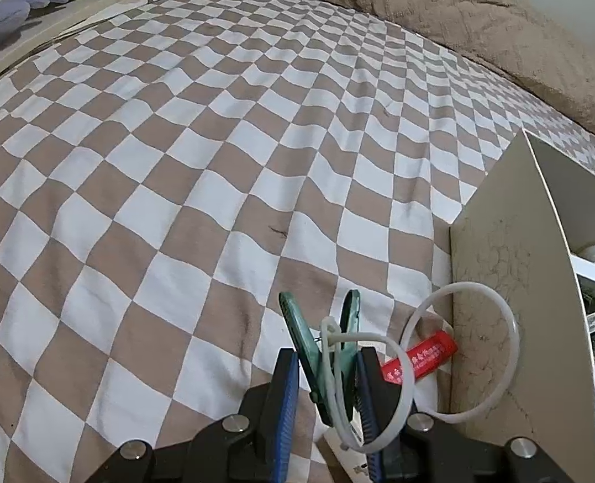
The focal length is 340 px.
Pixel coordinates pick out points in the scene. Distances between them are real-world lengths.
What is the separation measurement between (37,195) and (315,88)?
0.302m

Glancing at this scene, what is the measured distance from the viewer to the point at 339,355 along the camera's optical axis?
4.34 inches

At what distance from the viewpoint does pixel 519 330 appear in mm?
140

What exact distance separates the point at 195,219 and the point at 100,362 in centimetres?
11.0

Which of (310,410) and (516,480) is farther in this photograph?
(310,410)

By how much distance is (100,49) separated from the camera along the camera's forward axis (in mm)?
325

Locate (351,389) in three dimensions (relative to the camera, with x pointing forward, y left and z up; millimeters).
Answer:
(107, -18, -50)

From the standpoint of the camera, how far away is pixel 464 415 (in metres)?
0.143

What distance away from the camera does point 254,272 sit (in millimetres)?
207

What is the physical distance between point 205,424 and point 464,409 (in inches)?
5.78

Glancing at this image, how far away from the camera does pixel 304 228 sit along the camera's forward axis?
0.230 m

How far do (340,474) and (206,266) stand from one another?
0.464ft

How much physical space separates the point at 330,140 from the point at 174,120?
14.3 cm

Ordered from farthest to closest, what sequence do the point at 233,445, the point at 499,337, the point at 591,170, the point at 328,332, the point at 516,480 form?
the point at 591,170 → the point at 499,337 → the point at 328,332 → the point at 233,445 → the point at 516,480

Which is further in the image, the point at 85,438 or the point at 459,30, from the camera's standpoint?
the point at 459,30

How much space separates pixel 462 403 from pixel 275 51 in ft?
1.436

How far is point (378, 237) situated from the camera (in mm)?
254

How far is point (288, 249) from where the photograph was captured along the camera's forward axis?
22.1 centimetres

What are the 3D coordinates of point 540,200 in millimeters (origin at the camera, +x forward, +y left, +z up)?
(153, -134, 26)

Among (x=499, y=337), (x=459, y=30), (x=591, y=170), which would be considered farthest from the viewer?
(x=459, y=30)

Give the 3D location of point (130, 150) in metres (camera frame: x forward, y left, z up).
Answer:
(0.239, 0.132, 0.073)

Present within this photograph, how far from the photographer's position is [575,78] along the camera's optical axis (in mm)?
577

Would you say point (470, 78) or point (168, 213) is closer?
point (168, 213)
